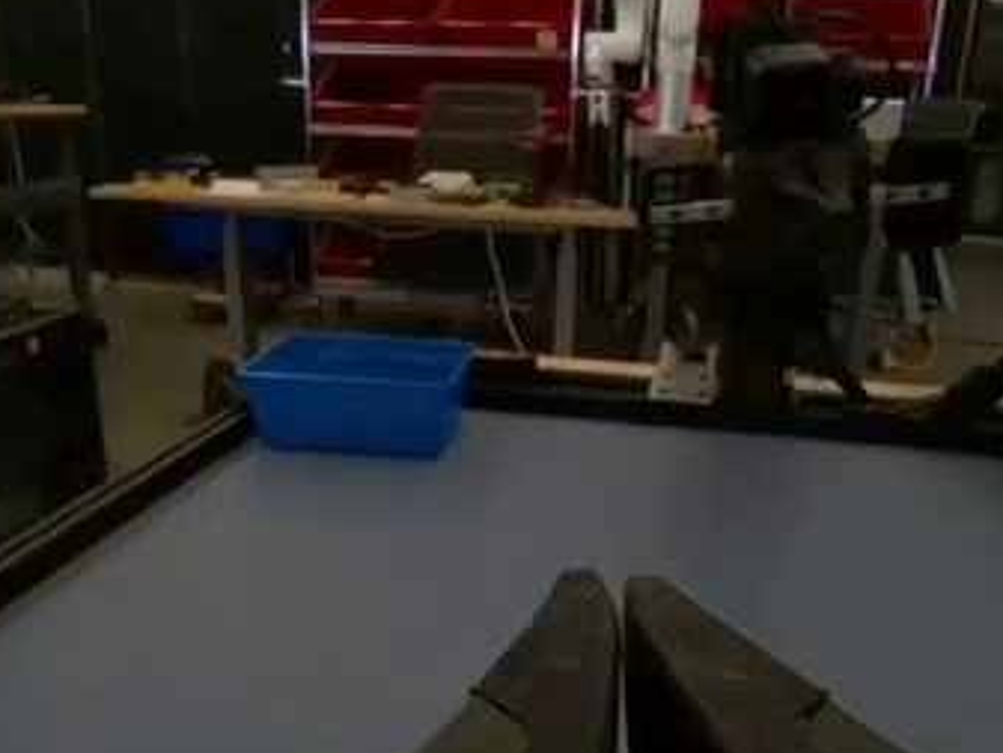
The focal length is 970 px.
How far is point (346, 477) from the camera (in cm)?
63.0
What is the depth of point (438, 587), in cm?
49.6
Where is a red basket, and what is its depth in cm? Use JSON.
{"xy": [376, 7], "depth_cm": 378.9}
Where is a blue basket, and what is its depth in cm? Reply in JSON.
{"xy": [349, 391], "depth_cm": 64.3}
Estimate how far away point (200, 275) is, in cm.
455.8
